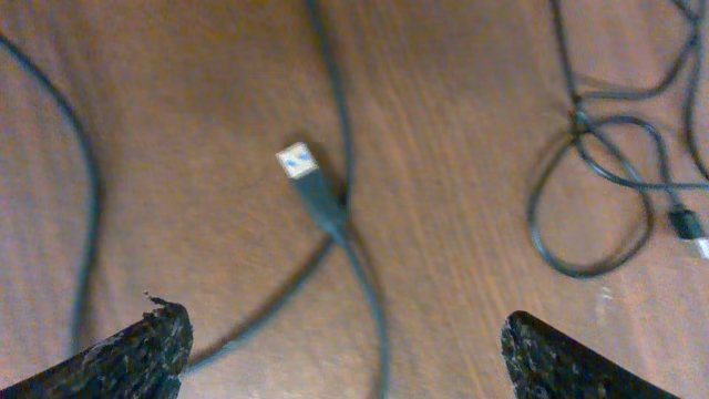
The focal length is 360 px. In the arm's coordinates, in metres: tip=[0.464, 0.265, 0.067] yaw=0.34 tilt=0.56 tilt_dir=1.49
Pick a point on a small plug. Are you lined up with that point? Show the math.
Small plug: pixel (682, 217)
Where the gripper would land: (314, 281)
Offset right in the picture ≈ 0.216 m
Offset up in the picture ≈ 0.032 m
Picture right, in the arm's axes = (cos(yaw), sin(yaw)) = (cos(0.34), sin(0.34)) = (0.943, 0.333)
Picture up, in the arm's axes = (-sin(yaw), cos(yaw)) = (-0.333, 0.943)
Move = offset right × picture right + offset up × picture up = 0.216 × (0.943, 0.333) + 0.032 × (-0.333, 0.943) = (0.193, 0.102) m
Target = tip + move = (0.464, 0.265) + (0.193, 0.102) = (0.657, 0.367) m
Distance to move = √(0.193² + 0.102²) = 0.218 m
Lined up (within 0.02 m)? 0.218 ≥ 0.02, so no
